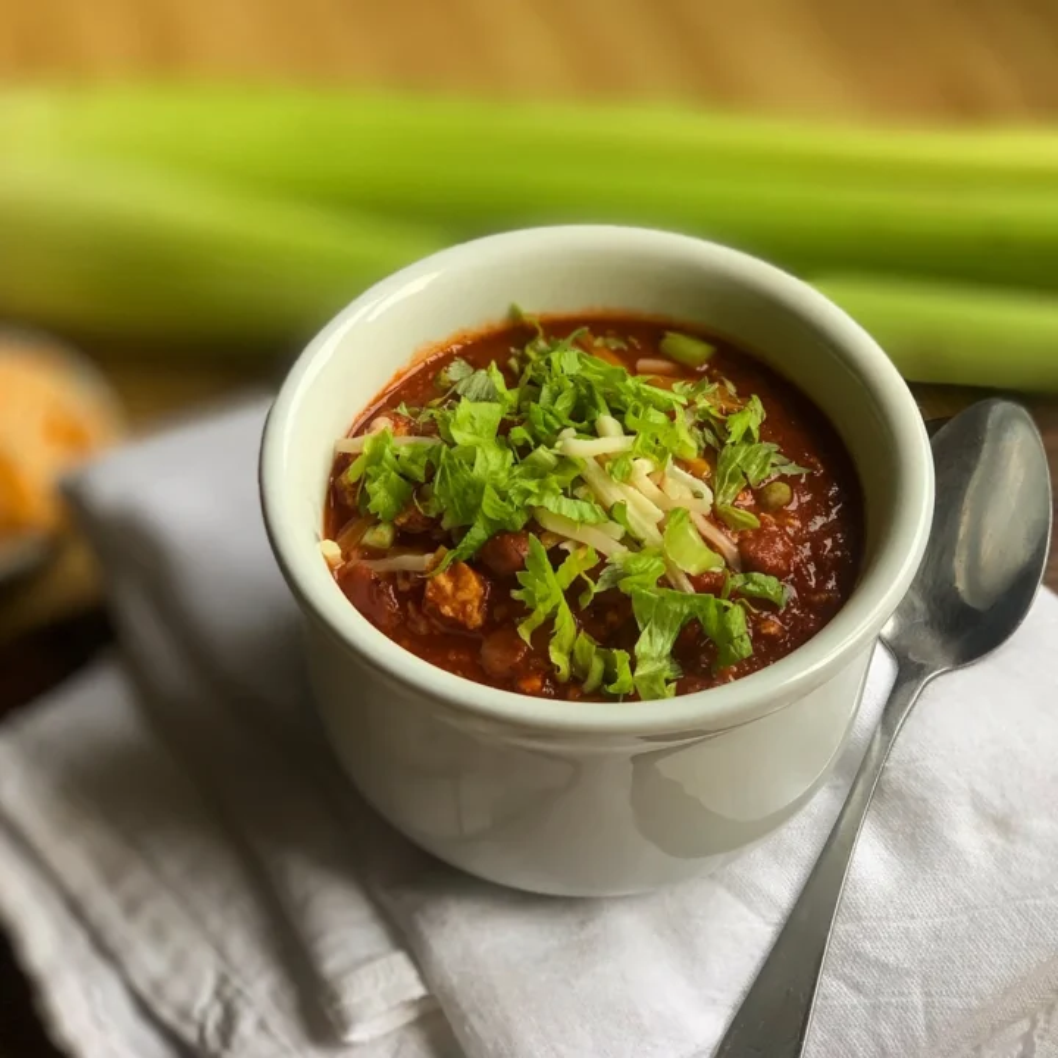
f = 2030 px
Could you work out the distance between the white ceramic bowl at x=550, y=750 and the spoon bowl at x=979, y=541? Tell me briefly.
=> Around 114 mm, point to point.
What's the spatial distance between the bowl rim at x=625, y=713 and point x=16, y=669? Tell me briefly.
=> Approximately 207 mm.
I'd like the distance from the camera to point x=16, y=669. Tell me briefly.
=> About 468 mm from the camera.
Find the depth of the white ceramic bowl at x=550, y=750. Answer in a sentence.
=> The camera is 316 mm from the white ceramic bowl at x=550, y=750.
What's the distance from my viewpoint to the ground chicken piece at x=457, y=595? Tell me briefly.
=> Around 334 mm.
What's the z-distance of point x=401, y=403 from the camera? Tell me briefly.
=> Depth: 373 mm.
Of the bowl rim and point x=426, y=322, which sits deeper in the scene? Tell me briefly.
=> Probably point x=426, y=322.
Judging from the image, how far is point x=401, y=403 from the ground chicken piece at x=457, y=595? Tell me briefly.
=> About 54 mm, straight-line.
